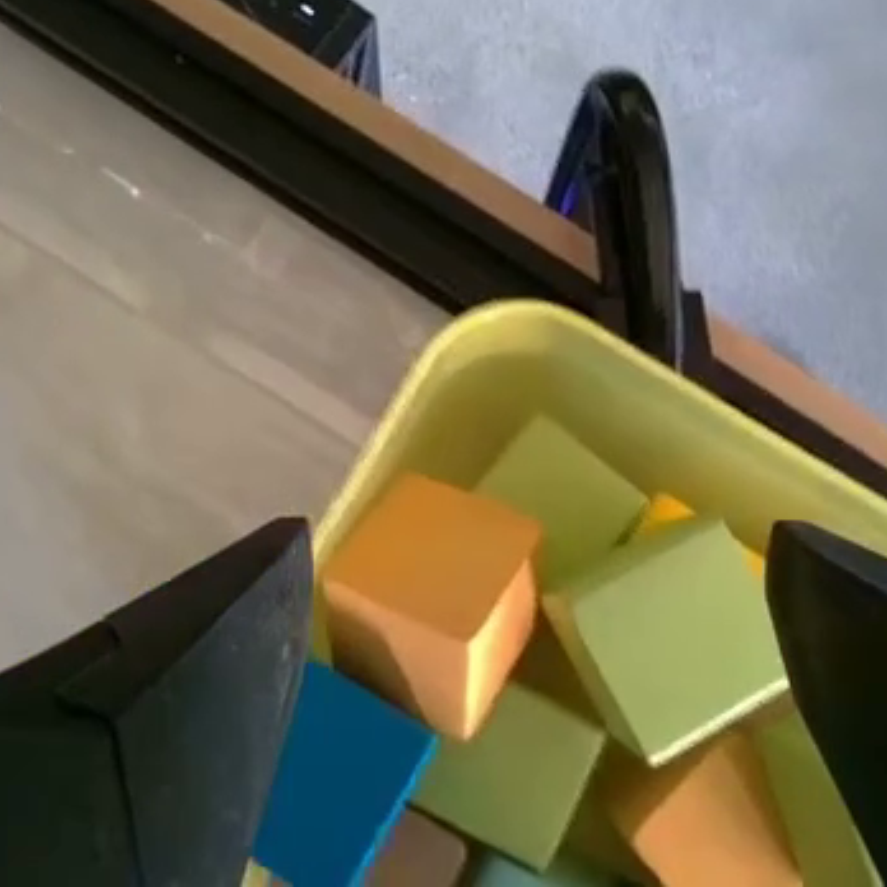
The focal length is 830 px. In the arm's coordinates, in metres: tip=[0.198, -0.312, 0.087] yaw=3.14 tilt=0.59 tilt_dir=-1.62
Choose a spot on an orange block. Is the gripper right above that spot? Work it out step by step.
Orange block: at (432, 577)
Going straight down, the gripper lands at: (511, 582)
Error right in the picture ≈ -0.013 m
Error up in the picture ≈ 0.001 m
Picture right, in the arm's axes = (cos(yaw), sin(yaw)) = (cos(3.14), sin(3.14)) = (-1.000, 0.002)
Picture up, in the arm's axes = (-sin(yaw), cos(yaw)) = (-0.002, -1.000)
Move = error right * picture right + error up * picture up = -0.013 * (-1.000, 0.002) + 0.001 * (-0.002, -1.000) = (0.013, -0.001) m
Goal = tip + move = (0.198, -0.312) + (0.013, -0.001) = (0.211, -0.313) m
Length of the move = sqrt(0.013^2 + (-0.001)^2) = 0.013 m
Lined up (within 0.02 m)? 0.013 < 0.02, so yes
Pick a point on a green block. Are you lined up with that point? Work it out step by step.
Green block: at (656, 618)
Going straight down, the gripper lands at: (511, 582)
Error right in the picture ≈ 0.023 m
Error up in the picture ≈ -0.005 m
Picture right, in the arm's axes = (cos(yaw), sin(yaw)) = (cos(3.14), sin(3.14)) = (-1.000, 0.002)
Picture up, in the arm's axes = (-sin(yaw), cos(yaw)) = (-0.002, -1.000)
Move = error right * picture right + error up * picture up = 0.023 * (-1.000, 0.002) + (-0.005) * (-0.002, -1.000) = (-0.023, 0.005) m
Goal = tip + move = (0.198, -0.312) + (-0.023, 0.005) = (0.175, -0.307) m
Length of the move = sqrt((-0.023)^2 + 0.005^2) = 0.024 m
Lined up (within 0.02 m)? 0.024 >= 0.02, so no
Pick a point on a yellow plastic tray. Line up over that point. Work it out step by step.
Yellow plastic tray: at (521, 363)
Going straight down, the gripper lands at: (511, 582)
Error right in the picture ≈ 0.004 m
Error up in the picture ≈ 0.040 m
Picture right, in the arm's axes = (cos(yaw), sin(yaw)) = (cos(3.14), sin(3.14)) = (-1.000, 0.002)
Picture up, in the arm's axes = (-sin(yaw), cos(yaw)) = (-0.002, -1.000)
Move = error right * picture right + error up * picture up = 0.004 * (-1.000, 0.002) + 0.040 * (-0.002, -1.000) = (-0.004, -0.040) m
Goal = tip + move = (0.198, -0.312) + (-0.004, -0.040) = (0.194, -0.352) m
Length of the move = sqrt((-0.004)^2 + (-0.040)^2) = 0.040 m
Lined up to begin with (within 0.02 m)? 0.040 >= 0.02, so no
